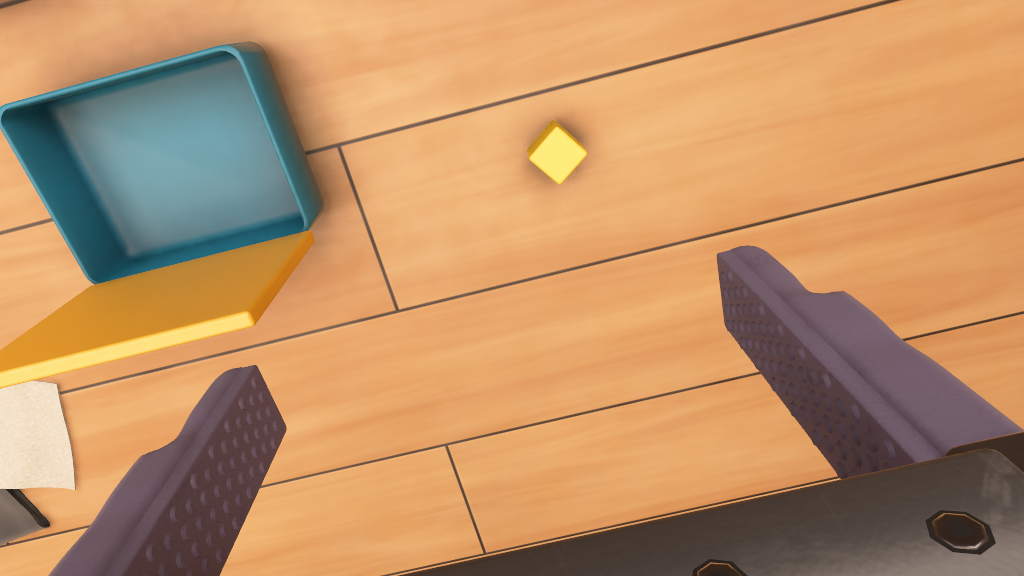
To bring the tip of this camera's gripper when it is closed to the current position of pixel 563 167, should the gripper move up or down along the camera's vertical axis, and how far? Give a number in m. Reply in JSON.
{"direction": "up", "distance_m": 0.086}

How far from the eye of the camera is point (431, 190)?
408 mm

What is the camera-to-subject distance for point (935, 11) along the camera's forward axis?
0.38 meters

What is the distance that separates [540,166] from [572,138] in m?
0.03

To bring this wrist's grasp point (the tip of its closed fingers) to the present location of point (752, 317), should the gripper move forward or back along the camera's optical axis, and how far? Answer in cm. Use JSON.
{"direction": "back", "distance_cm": 2.3}

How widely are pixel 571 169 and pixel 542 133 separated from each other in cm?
3.1

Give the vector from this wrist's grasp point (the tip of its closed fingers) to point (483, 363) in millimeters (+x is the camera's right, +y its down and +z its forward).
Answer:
(-16, 42, 311)

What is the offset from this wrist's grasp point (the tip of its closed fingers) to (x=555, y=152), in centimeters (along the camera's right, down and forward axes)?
(3.1, -9.5, 22.4)

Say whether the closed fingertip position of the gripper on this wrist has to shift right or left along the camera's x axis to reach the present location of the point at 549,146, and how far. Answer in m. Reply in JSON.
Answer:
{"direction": "right", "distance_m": 0.027}

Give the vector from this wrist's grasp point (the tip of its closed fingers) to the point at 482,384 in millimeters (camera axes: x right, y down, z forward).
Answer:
(-17, 58, 318)

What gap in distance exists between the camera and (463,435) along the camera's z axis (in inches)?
19.23

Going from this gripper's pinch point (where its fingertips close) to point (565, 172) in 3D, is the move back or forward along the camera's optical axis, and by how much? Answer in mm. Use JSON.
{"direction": "forward", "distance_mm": 229}

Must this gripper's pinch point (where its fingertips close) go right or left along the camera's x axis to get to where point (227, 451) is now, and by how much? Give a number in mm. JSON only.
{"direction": "left", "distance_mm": 53}

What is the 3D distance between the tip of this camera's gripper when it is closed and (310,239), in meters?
0.24

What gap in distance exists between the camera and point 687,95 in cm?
39.1

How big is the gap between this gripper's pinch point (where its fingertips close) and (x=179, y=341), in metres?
0.18

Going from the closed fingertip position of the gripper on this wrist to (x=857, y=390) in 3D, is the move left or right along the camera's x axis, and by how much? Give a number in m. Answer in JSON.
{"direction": "right", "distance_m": 0.055}

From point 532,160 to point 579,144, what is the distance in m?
0.03

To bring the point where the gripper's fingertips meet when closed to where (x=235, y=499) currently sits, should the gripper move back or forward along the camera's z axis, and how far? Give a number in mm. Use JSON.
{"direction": "back", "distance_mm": 23}

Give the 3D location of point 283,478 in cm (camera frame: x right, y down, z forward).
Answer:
(-18.1, 15.1, 49.8)
